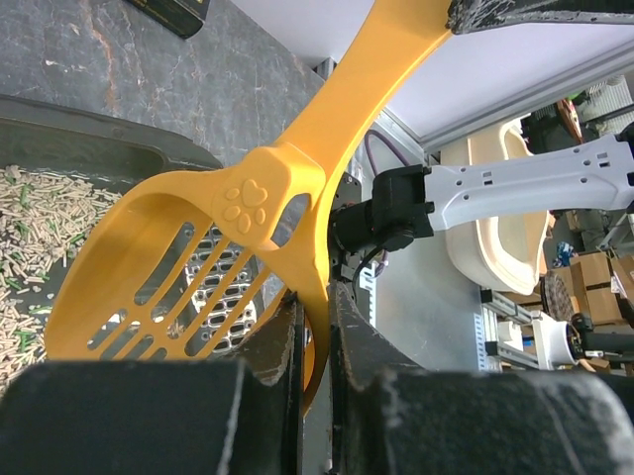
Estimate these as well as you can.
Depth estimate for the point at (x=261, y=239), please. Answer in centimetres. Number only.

10.7

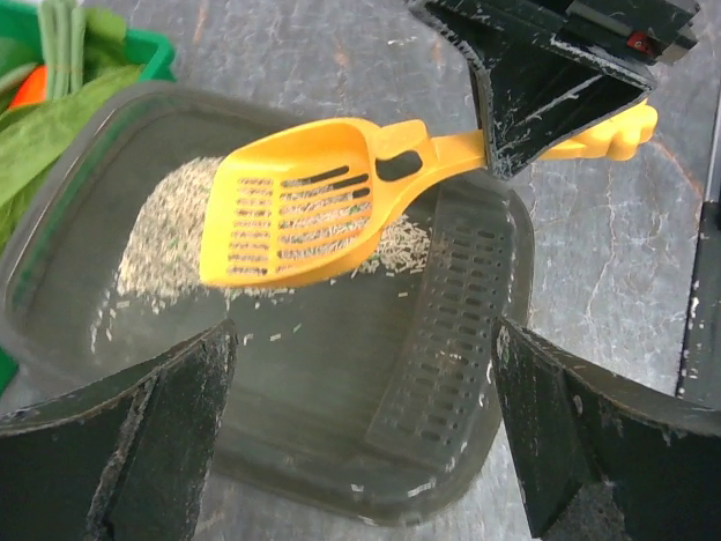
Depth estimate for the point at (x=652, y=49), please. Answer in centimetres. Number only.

15.1

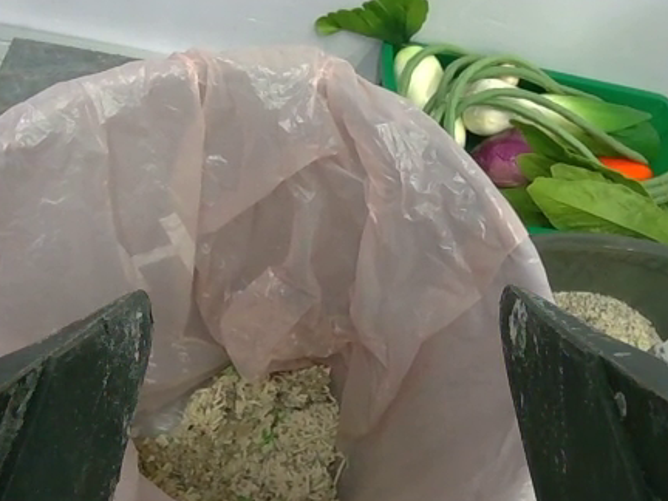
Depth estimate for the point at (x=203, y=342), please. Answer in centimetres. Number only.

42.0

